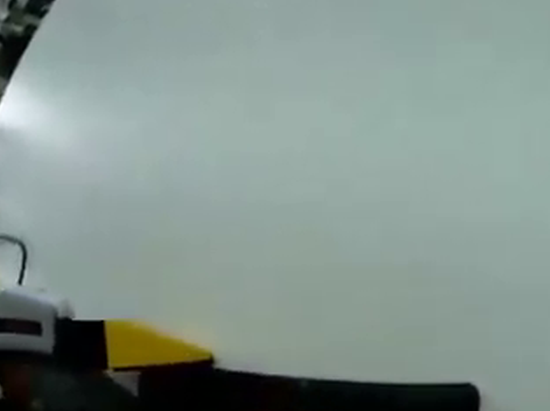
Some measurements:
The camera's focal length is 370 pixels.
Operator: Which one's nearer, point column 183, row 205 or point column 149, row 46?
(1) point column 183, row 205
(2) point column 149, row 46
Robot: 1
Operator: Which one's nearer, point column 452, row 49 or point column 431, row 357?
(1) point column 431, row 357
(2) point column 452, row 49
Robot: 1
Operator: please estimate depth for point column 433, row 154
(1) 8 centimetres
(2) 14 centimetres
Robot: 2
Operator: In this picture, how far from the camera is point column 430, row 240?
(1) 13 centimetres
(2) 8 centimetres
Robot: 1
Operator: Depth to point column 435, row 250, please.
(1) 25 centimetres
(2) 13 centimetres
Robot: 2
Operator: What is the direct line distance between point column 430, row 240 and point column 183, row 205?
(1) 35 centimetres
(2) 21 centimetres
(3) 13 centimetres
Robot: 3
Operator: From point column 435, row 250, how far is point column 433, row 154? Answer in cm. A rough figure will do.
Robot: 4 centimetres.
